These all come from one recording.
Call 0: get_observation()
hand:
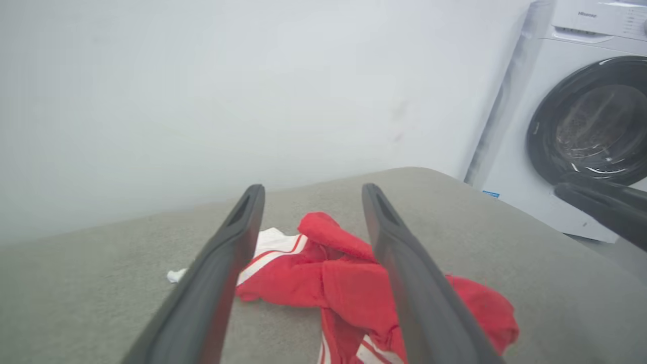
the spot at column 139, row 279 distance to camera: 257 millimeters
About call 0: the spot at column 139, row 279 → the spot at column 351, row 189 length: 350 millimeters
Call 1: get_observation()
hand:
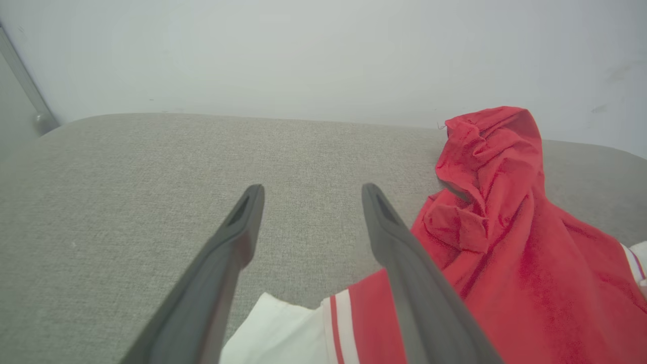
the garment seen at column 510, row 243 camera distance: 179 millimeters
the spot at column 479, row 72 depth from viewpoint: 541 millimeters
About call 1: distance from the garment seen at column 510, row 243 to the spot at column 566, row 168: 293 millimeters
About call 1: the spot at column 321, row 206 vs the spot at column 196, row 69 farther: The spot at column 196, row 69
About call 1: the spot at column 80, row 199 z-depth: 229 millimeters
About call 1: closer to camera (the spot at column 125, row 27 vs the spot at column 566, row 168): The spot at column 566, row 168
